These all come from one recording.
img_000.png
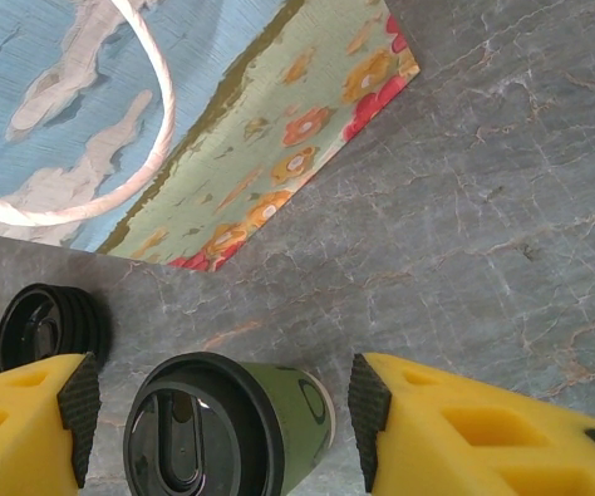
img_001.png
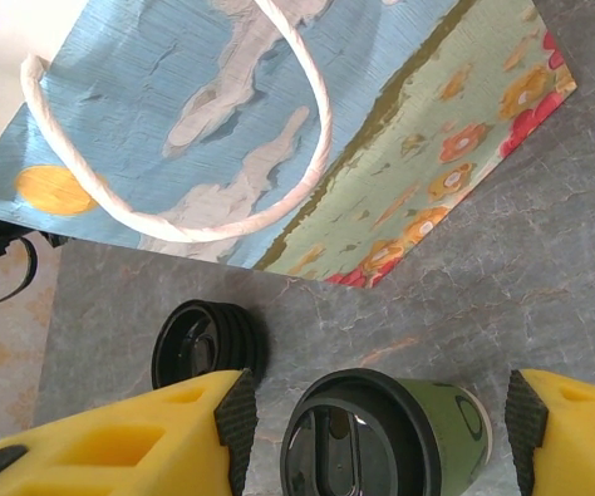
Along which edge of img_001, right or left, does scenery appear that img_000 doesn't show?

left

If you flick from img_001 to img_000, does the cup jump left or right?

left

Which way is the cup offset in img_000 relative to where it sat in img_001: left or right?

left

